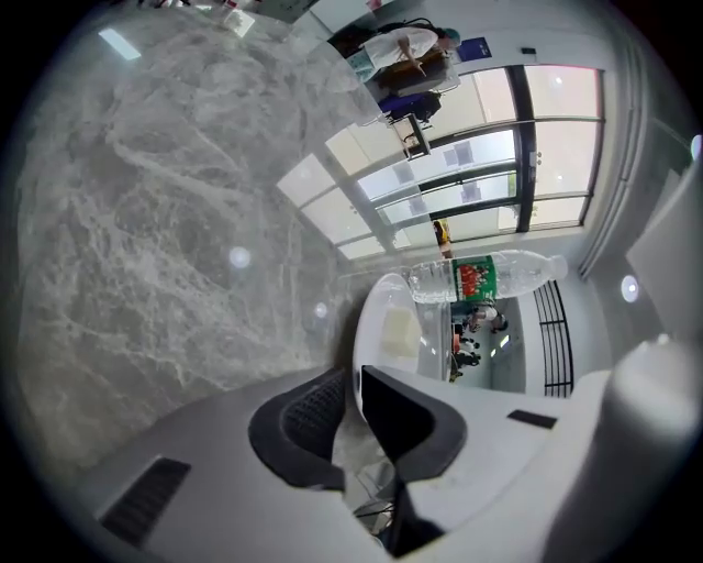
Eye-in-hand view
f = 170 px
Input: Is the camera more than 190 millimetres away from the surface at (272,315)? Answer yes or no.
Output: No.
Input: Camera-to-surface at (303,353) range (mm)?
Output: It's about 91 millimetres away.
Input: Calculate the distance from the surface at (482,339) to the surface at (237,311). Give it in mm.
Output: Best guess: 7689 millimetres.
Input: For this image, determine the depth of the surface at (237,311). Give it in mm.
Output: It's 65 millimetres away.
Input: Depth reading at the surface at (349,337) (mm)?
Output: About 135 millimetres from the camera.
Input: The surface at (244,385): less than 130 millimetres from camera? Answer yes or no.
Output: Yes.
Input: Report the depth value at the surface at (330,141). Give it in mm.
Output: About 130 millimetres from the camera.
